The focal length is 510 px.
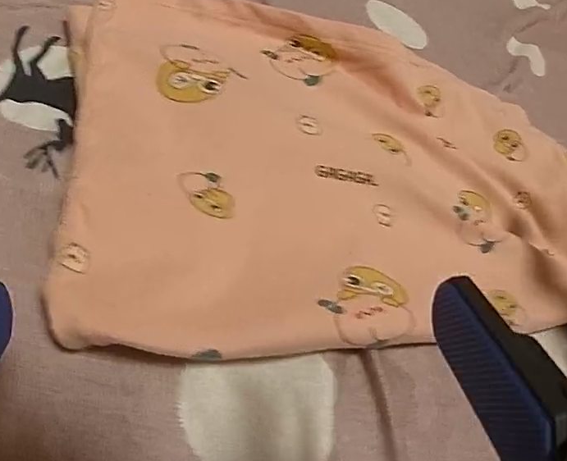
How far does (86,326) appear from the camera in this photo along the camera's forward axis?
165mm

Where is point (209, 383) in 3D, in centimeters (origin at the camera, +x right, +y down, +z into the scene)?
(-2.7, 5.9, 18.5)

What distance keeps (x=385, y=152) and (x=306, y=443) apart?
16.3 cm

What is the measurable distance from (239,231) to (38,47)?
0.507 feet

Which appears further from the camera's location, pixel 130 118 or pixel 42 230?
pixel 130 118

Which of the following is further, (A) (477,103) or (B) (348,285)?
(A) (477,103)

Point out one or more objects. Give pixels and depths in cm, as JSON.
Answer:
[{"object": "peach garment", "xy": [268, 160], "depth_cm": 23.9}]

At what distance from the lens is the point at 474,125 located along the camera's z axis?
0.33m

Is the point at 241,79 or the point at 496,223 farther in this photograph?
the point at 496,223

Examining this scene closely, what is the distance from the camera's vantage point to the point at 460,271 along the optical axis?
262 millimetres

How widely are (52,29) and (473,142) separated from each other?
27.3 centimetres

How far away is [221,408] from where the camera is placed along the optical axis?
0.18 metres

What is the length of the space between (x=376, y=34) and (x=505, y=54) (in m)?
0.24

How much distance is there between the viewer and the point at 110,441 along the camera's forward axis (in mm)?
160

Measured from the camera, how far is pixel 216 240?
208mm

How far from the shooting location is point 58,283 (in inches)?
6.60

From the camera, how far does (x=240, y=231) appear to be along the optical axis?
0.22 metres

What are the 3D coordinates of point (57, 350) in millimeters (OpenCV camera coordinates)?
(-81, 47, 168)
